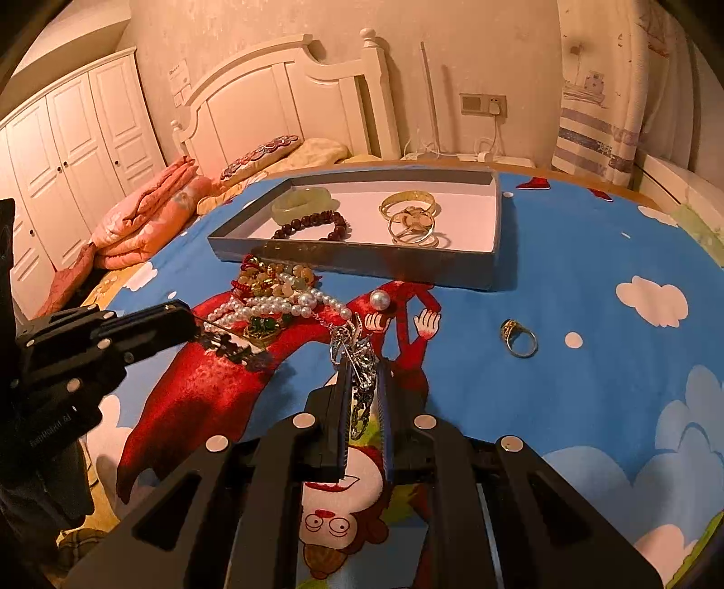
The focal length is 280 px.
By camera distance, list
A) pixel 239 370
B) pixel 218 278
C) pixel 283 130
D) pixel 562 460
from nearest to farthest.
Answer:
pixel 562 460 → pixel 239 370 → pixel 218 278 → pixel 283 130

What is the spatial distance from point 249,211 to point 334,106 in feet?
3.103

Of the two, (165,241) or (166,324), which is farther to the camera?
(165,241)

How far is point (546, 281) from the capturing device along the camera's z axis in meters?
0.176

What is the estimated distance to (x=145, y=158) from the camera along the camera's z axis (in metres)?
1.499

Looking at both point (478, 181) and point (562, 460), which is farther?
point (478, 181)

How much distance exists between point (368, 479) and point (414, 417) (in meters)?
0.056

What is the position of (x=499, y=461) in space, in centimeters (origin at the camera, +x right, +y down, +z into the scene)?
(3.7, 4.4, 6.0)

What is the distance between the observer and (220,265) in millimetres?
290

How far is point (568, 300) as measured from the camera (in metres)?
0.158

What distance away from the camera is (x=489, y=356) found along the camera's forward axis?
0.146 m

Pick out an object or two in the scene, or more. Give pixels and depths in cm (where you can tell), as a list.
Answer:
- grey tray (362,265): 21.2 cm
- loose pearl (379,300): 18.5 cm
- gold bangle (407,202)
- dark red bead bracelet (312,227)
- gold ring (518,338)
- jade bangle (301,204)

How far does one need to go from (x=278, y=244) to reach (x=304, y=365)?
11.7cm

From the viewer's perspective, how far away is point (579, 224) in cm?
22.1

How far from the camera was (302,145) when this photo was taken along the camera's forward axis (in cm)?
103.1

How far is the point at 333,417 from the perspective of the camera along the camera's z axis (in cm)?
8.1

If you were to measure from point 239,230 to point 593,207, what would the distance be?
1.449ft

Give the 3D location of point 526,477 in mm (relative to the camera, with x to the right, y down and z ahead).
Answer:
(41, 45, 51)
